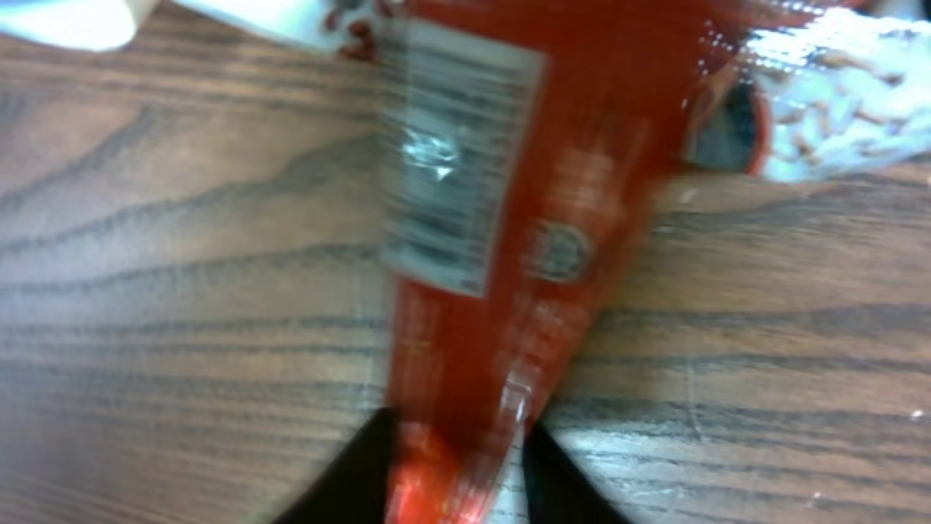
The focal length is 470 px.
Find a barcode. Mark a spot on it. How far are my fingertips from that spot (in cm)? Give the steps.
Where the fingertips would meet: pixel (460, 433), depth ≈ 9.5 cm
Barcode: pixel (460, 80), depth ≈ 7.3 cm
Ahead = object depth − fingertip depth = 7.3 − 9.5 = -2.2 cm
Right of the fingertips ≈ 0.0 cm
Down from the fingertips ≈ -6.3 cm
Total distance = √(ahead² + right² + down²) = √((-2.2)² + 0.0² + (-6.3)²) = 6.7 cm
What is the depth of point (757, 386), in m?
0.087
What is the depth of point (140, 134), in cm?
9.6
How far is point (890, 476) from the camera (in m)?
0.088
